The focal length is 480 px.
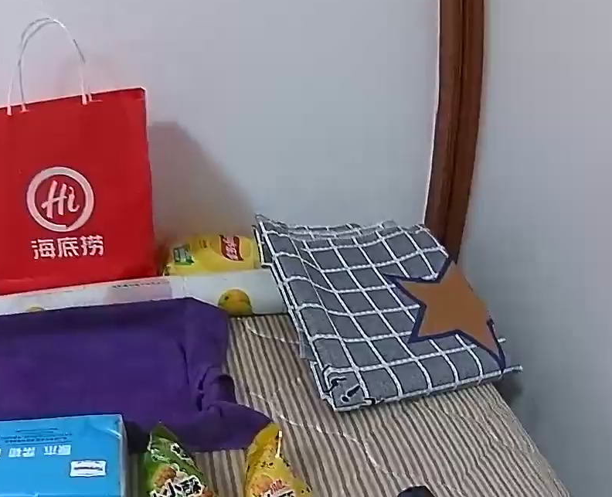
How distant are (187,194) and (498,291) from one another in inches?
19.15

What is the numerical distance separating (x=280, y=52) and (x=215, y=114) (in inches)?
5.13

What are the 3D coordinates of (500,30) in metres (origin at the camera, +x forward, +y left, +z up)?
(0.616, -0.302, 0.333)

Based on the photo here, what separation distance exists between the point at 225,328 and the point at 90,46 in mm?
415

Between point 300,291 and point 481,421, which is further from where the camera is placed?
point 300,291

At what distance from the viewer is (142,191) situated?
1.774 feet

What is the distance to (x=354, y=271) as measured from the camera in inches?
24.76

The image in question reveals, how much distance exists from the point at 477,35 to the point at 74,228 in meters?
0.643

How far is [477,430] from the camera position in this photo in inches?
17.69

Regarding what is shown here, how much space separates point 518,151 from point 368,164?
0.239m

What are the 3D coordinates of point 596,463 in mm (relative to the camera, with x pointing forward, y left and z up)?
(452, -367, -222)

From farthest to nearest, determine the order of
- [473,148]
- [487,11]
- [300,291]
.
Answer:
1. [473,148]
2. [487,11]
3. [300,291]

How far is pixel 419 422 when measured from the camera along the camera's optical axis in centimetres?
45.2

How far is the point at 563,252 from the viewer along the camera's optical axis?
0.546 metres

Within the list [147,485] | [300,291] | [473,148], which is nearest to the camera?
[147,485]

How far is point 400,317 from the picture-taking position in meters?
0.567

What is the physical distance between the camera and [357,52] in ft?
2.197

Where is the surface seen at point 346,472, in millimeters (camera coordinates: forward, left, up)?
(380, -42, -190)

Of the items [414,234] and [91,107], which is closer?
[91,107]

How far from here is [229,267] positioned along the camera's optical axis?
25.39 inches

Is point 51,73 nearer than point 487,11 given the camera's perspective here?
Yes

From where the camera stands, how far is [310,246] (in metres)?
0.651

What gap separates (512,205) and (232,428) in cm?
50.3
